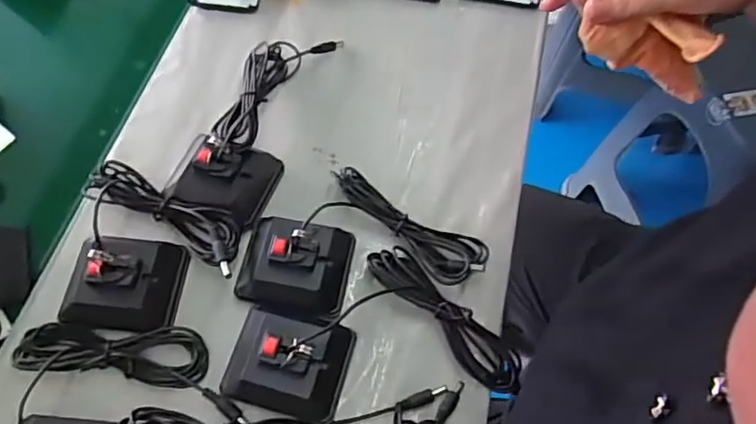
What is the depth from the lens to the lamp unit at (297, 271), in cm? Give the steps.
Edge pixels: (244, 255), (348, 277)
True span across the line of sight ≈ 7.7 cm
Span in the image = √((348 − 244)² + (277 − 255)²) = 106 px
Focal length ≈ 600 px
Depth = focal length × true span / span in the image = 600 × 7.7 / 106 = 43.6 cm
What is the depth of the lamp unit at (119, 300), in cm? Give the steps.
Edge pixels: (68, 284), (183, 284)
True span across the line of sight ≈ 8.1 cm
Span in the image = 183 − 68 = 115 px
Depth = focal length × true span / span in the image = 600 × 8.1 / 115 = 42.3 cm
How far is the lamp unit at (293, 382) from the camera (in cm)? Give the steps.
Edge pixels: (233, 350), (343, 382)
True span across the line of sight ≈ 7.7 cm
Span in the image = √((343 − 233)² + (382 − 350)²) = 115 px
Depth = focal length × true span / span in the image = 600 × 7.7 / 115 = 40.2 cm
